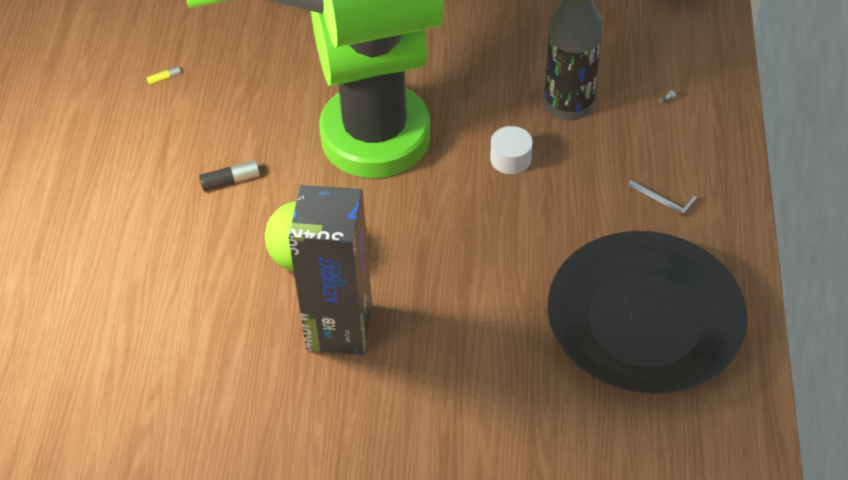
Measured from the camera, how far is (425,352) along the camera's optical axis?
5.058 feet

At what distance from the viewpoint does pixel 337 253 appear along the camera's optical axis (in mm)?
1396

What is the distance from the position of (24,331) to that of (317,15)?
1.584 ft

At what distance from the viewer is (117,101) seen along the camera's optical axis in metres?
1.784

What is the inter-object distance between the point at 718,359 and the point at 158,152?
2.371ft

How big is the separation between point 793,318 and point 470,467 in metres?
1.013

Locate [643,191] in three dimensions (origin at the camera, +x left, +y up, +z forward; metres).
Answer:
(-0.262, 0.058, 1.669)

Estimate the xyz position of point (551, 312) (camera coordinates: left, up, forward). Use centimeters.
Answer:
(-14.1, -8.0, 154.2)

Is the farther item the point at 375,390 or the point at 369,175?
the point at 369,175

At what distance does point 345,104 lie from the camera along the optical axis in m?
1.655

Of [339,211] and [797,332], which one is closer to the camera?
[339,211]

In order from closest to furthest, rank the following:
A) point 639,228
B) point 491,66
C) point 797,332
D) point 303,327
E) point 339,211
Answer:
point 339,211 < point 303,327 < point 639,228 < point 491,66 < point 797,332

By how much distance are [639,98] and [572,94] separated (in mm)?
107

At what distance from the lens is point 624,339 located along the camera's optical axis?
1.542 meters

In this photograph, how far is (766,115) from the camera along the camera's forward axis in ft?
8.545

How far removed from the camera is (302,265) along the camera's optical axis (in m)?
1.419

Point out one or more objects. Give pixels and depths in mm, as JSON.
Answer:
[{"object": "hex key", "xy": [663, 200], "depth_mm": 1658}, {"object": "plate", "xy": [647, 312], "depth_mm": 1563}]

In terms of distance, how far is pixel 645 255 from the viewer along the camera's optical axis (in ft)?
5.255
